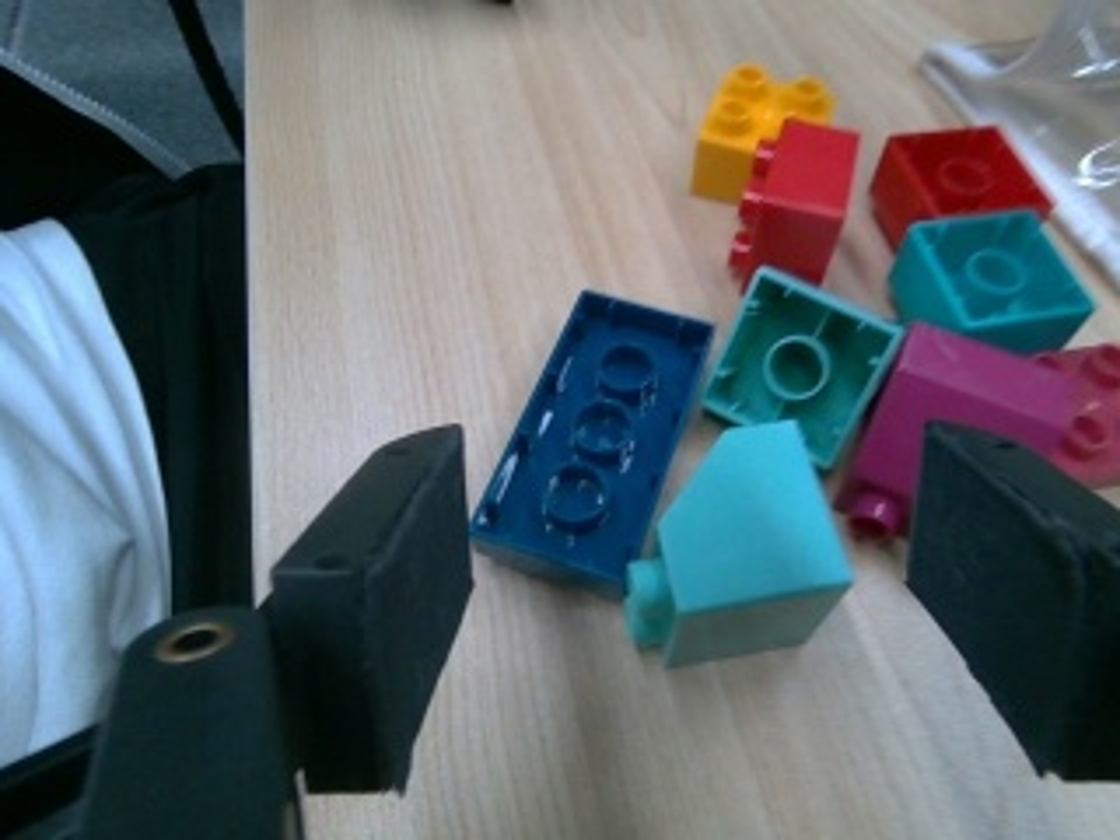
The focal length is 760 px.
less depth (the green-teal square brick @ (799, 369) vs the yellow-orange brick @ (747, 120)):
green-teal square brick
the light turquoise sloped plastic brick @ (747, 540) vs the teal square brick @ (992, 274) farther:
teal square brick
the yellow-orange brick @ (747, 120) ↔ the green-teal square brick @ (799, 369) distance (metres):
0.072
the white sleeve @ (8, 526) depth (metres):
0.172
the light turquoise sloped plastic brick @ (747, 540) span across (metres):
0.033
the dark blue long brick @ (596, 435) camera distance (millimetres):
159
